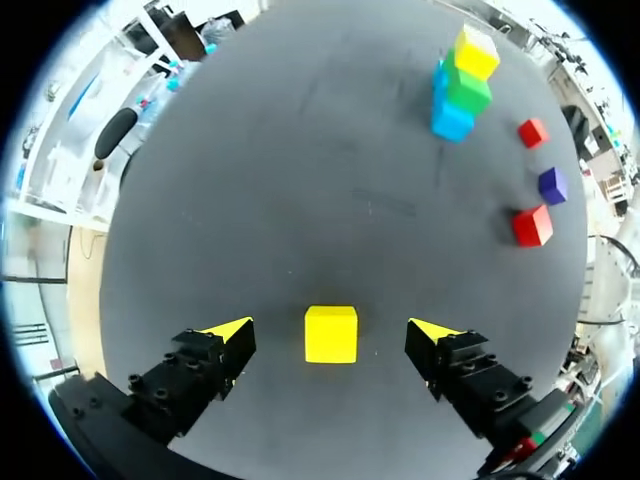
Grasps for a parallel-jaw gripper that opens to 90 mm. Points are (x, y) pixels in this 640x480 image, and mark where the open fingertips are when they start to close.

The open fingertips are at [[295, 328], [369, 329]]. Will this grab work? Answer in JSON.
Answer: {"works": true}

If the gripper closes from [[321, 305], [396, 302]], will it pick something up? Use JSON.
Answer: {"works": false, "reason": "finger_hits_object"}

